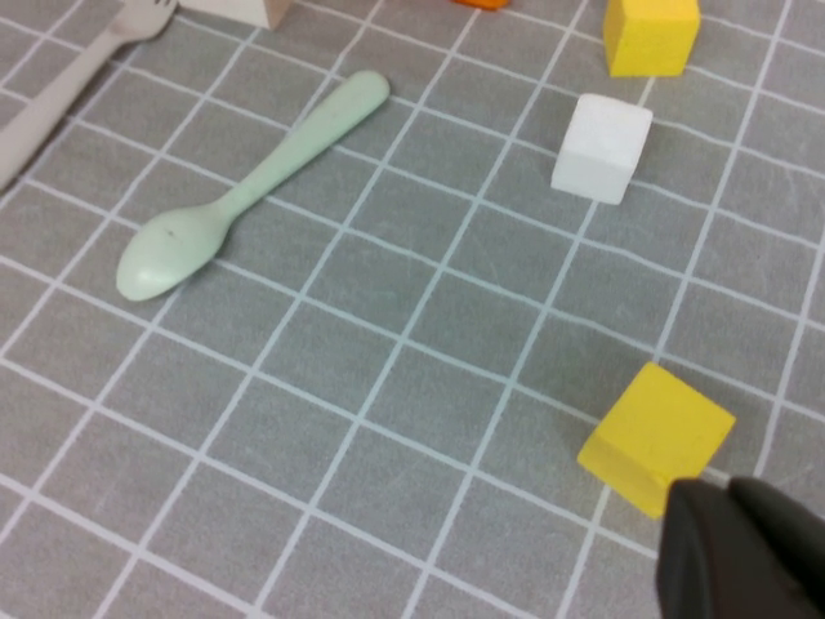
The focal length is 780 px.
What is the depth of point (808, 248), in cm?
33.8
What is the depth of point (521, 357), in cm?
31.4
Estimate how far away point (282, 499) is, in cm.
29.0
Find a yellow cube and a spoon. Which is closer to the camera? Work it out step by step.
Yellow cube: at (655, 436), depth ≈ 26.4 cm
Spoon: at (244, 192), depth ≈ 34.5 cm
Depths: 26.4 < 34.5
Closer: yellow cube
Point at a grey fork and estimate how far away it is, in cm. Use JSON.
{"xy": [50, 90], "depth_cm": 37.8}
